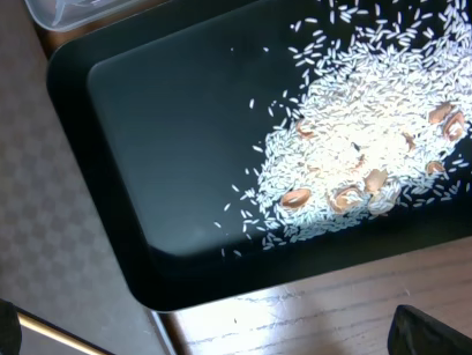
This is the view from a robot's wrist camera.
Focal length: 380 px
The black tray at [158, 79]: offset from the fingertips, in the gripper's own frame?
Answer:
left by 3.0cm, then up by 3.9cm, then forward by 19.8cm
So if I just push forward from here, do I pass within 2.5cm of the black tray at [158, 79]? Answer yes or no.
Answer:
no
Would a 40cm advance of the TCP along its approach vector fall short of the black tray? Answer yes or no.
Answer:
no
